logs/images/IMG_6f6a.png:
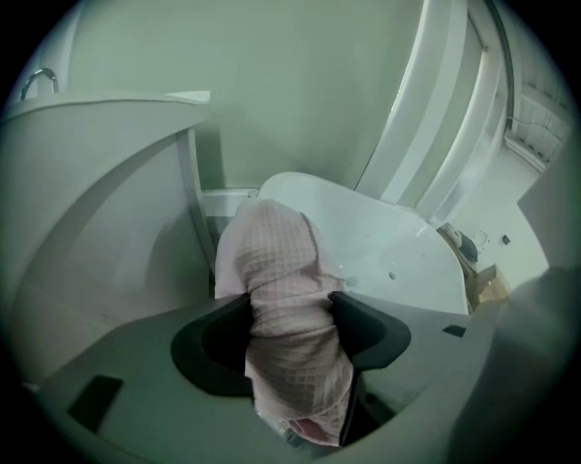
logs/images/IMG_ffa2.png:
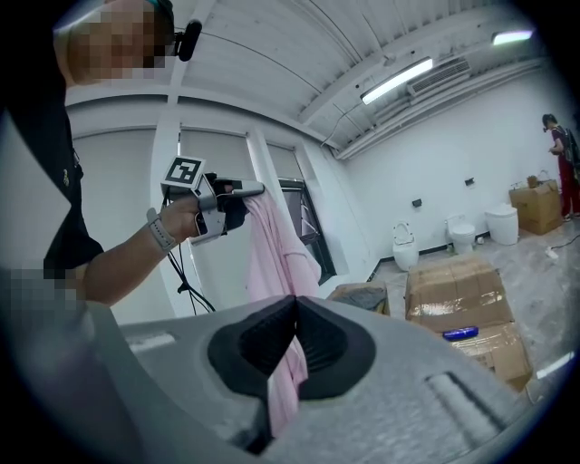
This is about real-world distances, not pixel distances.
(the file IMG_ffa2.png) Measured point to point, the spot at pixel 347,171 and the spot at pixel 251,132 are 2442 millimeters apart.
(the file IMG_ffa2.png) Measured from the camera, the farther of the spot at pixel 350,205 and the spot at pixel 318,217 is the spot at pixel 350,205.
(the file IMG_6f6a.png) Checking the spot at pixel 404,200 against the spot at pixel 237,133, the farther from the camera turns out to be the spot at pixel 404,200.
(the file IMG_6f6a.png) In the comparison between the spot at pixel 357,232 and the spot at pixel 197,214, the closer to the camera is the spot at pixel 197,214.
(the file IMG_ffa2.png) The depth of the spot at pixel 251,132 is 1515 millimeters.
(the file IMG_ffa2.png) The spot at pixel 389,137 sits 2277 millimeters from the camera.
